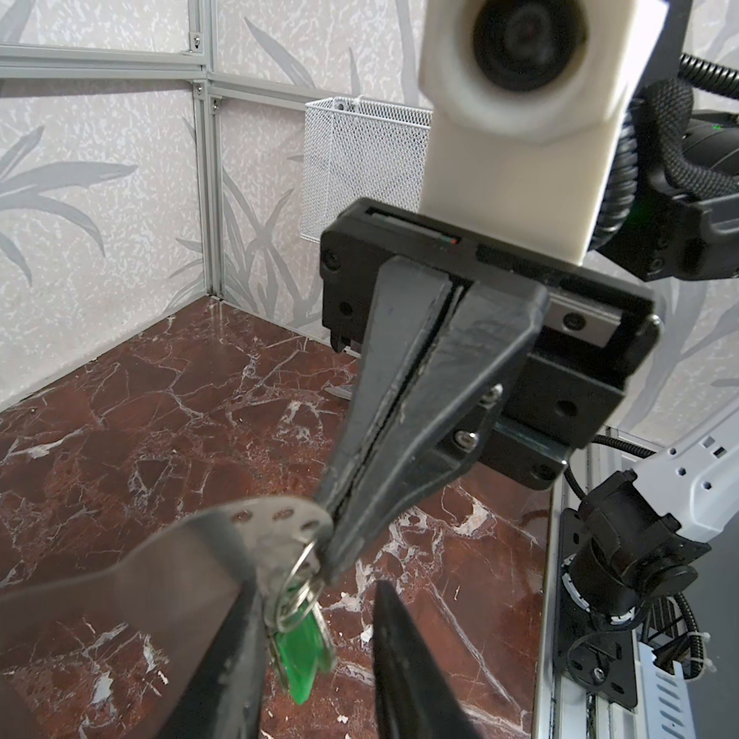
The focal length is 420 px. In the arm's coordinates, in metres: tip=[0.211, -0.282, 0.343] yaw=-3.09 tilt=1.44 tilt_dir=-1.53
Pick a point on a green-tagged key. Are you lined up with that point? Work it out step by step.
Green-tagged key: pixel (302, 645)
Going straight down, the gripper lands at: (314, 607)
Offset right in the image ~ -0.002 m
Offset up in the image ~ -0.001 m
Image right, in the arm's axes = (cos(yaw), sin(yaw)) = (cos(-3.09), sin(-3.09)) = (-0.999, -0.052)
Image up, in the arm's axes = (-sin(yaw), cos(yaw)) = (0.052, -0.999)
Move = offset right * image right + offset up * image up = -0.002 * (-0.999, -0.052) + (-0.001) * (0.052, -0.999) = (0.002, 0.001) m
Goal = tip + move = (0.211, -0.282) + (0.002, 0.001) = (0.213, -0.281) m
Length of the move = sqrt(0.002**2 + 0.001**2) = 0.002 m
Lined up (within 0.02 m)? 0.002 < 0.02, so yes
